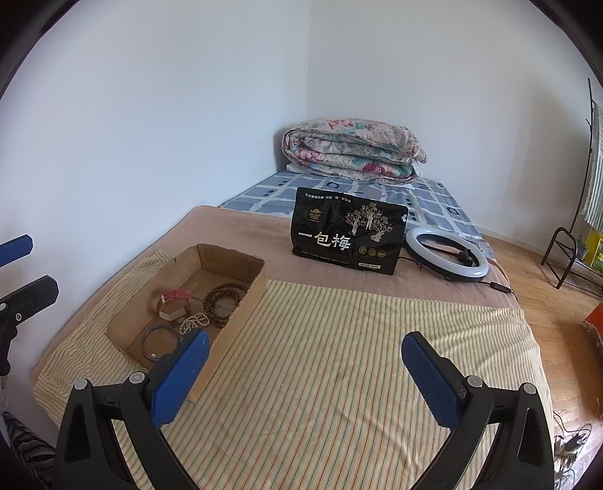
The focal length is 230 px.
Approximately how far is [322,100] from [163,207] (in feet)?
4.416

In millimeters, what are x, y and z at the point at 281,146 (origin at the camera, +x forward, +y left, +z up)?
(1201, 126, 659)

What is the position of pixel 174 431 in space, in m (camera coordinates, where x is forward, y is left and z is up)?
(0.201, 0.164, -0.215)

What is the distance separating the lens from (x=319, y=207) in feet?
1.562

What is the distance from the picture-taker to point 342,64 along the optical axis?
1142 mm

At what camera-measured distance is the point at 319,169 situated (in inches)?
45.33

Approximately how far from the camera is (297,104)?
1.244 m

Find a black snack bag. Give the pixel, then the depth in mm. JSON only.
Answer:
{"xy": [347, 236], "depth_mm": 475}

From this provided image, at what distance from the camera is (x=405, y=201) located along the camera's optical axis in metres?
0.926

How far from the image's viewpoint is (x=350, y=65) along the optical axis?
1.131m

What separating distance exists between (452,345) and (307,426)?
26.8 centimetres

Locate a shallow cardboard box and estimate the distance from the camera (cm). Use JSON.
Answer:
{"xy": [244, 303], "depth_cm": 33.1}

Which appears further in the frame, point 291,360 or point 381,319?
point 381,319

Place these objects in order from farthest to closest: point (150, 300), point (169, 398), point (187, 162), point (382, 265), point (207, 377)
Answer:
point (187, 162), point (382, 265), point (150, 300), point (207, 377), point (169, 398)

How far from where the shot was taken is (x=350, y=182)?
3.590ft

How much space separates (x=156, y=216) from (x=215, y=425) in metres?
0.566

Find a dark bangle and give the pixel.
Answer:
[160,341]

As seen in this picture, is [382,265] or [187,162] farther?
[187,162]

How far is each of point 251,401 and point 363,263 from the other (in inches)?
13.56

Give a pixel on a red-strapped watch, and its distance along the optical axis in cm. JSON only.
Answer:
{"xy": [173, 302], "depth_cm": 32.4}

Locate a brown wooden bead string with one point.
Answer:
[222,298]

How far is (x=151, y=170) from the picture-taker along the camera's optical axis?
0.492 metres

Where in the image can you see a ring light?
(447, 256)
